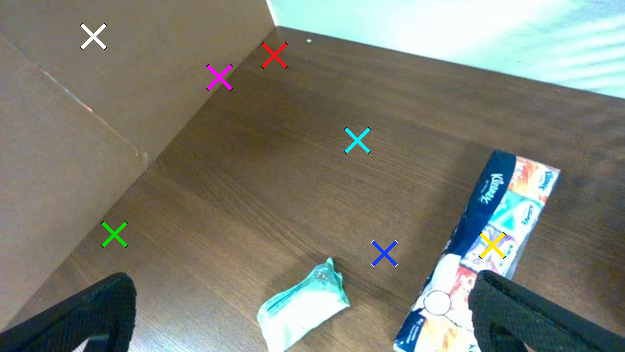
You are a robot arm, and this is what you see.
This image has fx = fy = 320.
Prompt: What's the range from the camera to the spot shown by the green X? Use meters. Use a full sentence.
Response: Seen from the camera, the spot shown by the green X lies at a depth of 0.549 metres.

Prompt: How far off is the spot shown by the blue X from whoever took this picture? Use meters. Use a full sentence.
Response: From the lens, the spot shown by the blue X is about 0.421 metres away.

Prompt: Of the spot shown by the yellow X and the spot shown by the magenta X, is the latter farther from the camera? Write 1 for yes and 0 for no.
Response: 1

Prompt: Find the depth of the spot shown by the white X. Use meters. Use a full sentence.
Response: The camera is separated from the spot shown by the white X by 0.451 metres.

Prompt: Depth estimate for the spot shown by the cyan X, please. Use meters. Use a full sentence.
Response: The z-distance from the camera to the spot shown by the cyan X is 0.524 metres.

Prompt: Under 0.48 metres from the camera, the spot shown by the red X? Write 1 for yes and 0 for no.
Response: 0

